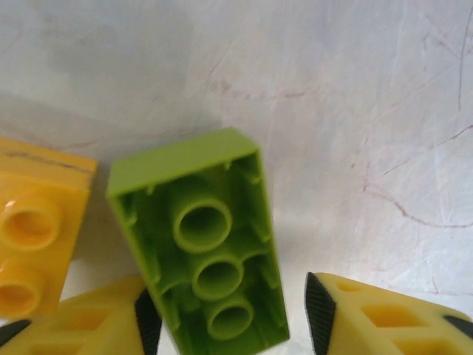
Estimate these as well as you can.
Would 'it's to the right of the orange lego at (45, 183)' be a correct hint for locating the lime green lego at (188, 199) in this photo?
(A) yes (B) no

A

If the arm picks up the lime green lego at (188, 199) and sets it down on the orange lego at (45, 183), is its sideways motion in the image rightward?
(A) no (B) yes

A

